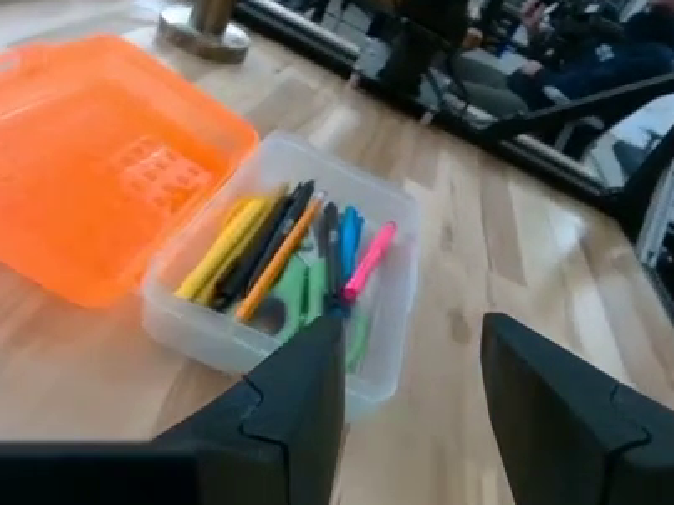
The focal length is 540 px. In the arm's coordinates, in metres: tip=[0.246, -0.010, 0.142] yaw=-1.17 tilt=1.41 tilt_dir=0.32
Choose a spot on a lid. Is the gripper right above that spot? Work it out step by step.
Lid: pixel (61, 151)
Going straight down, the gripper lands: below the image
Error right in the image ≈ -0.165 m
Error up in the image ≈ 0.228 m
Image right, in the arm's axes = (cos(yaw), sin(yaw)) = (cos(-1.17), sin(-1.17)) = (0.390, -0.921)
Image up, in the arm's axes = (-sin(yaw), cos(yaw)) = (0.921, 0.390)
Move = error right * image right + error up * image up = -0.165 * (0.390, -0.921) + 0.228 * (0.921, 0.390) = (0.146, 0.241) m
New position = tip + move = (0.246, -0.010) + (0.146, 0.241) = (0.392, 0.231) m
Distance to move = sqrt(0.146^2 + 0.241^2) = 0.282 m
Lined up (within 0.02 m)? 0.282 >= 0.02, so no
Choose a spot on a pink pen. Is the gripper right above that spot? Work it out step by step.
Pink pen: pixel (380, 243)
Going straight down, the gripper lands: below the image
Error right in the image ≈ 0.047 m
Error up in the image ≈ 0.252 m
Image right, in the arm's axes = (cos(yaw), sin(yaw)) = (cos(-1.17), sin(-1.17)) = (0.390, -0.921)
Image up, in the arm's axes = (-sin(yaw), cos(yaw)) = (0.921, 0.390)
Move = error right * image right + error up * image up = 0.047 * (0.390, -0.921) + 0.252 * (0.921, 0.390) = (0.250, 0.055) m
New position = tip + move = (0.246, -0.010) + (0.250, 0.055) = (0.496, 0.045) m
Distance to move = sqrt(0.250^2 + 0.055^2) = 0.256 m
Lined up (within 0.02 m)? 0.256 >= 0.02, so no
